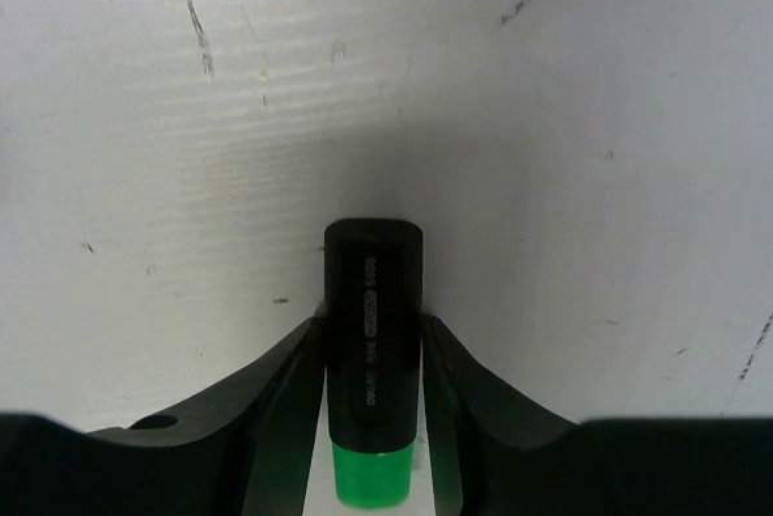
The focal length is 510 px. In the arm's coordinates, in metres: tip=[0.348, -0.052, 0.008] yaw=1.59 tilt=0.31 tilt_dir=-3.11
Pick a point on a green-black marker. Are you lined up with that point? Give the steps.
Green-black marker: at (373, 328)
Where the gripper would land: (373, 328)
Offset right in the image ~ 0.000 m
Offset up in the image ~ 0.010 m
Image right, in the arm's axes = (cos(yaw), sin(yaw)) = (cos(1.59), sin(1.59)) = (-0.019, 1.000)
Image up, in the arm's axes = (-sin(yaw), cos(yaw)) = (-1.000, -0.019)
Move = offset right * image right + offset up * image up = 0.000 * (-0.019, 1.000) + 0.010 * (-1.000, -0.019) = (-0.010, 0.000) m
Target = tip + move = (0.348, -0.052) + (-0.010, 0.000) = (0.338, -0.052) m
Distance to move = sqrt((-0.010)**2 + 0.000**2) = 0.010 m
Lined up (within 0.02 m)? 0.010 < 0.02, so yes
